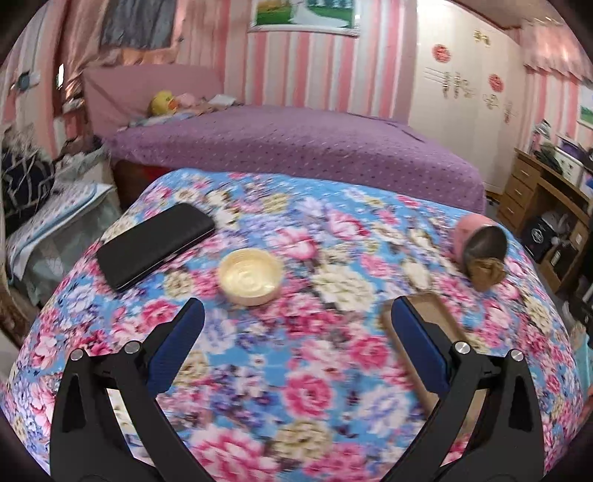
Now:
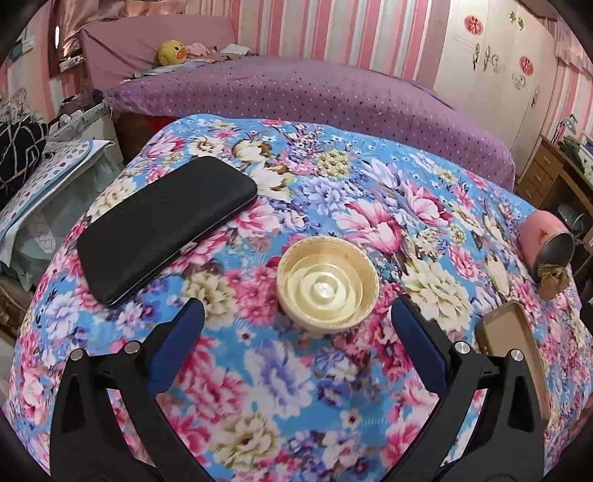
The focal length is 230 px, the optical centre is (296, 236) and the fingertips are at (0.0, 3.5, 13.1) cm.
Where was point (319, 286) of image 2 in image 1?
[245, 278]
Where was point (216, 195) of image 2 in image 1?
[188, 227]
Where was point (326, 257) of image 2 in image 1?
[251, 261]
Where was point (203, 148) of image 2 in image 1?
[183, 197]
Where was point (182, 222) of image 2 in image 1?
[167, 242]
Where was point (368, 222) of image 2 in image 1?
[291, 241]
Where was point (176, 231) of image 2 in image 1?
[163, 247]
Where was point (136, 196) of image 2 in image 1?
[137, 227]
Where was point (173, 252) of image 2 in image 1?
[160, 259]
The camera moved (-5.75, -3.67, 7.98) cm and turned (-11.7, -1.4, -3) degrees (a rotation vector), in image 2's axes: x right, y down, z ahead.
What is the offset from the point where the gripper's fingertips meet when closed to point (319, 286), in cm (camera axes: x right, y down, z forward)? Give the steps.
Same point in image 1: (245, 278)
Lens distortion: small
Without the rotation = (245, 278) rotated by (11.7, 1.4, 3) degrees = (251, 228)
Disparity in x = 251 - 319 = -68 px
Pixels from centre = 251 - 296 = -45 px
Depth = (focal length × move right - pixels from centre × move ahead) / disparity = (230 × (-5.75) - (-45) × 7.98) / (-68) = (-1322.5 - (-359.1)) / (-68) = -963.4 / (-68) = 14.2 cm
Right of the camera = (x - centre x) × depth / focal length = (319 - 296) × 14.2 / 230 = 1.4 cm
Down from the camera = (y - centre y) × depth / focal length = (286 - 236) × 14.2 / 230 = 3.1 cm
From the fingertips = (right, down, depth) - fingertips = (1.4, 3.1, 14.2) - (0.0, 3.5, 13.1) = (1.4, -0.4, 1.1) cm
Between the fingers? maybe
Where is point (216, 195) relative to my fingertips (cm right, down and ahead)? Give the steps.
Same point in image 1: (188, 227)
Lens distortion: too large to triangulate
Depth by eye ≈ 16.9 cm
Right of the camera ≈ -6.2 cm
Down from the camera ≈ -3.1 cm
From the fingertips = (right, down, depth) - fingertips = (-6.2, -3.1, 16.9) - (0.0, 3.5, 13.1) = (-6.2, -6.6, 3.8) cm
Between the fingers? no
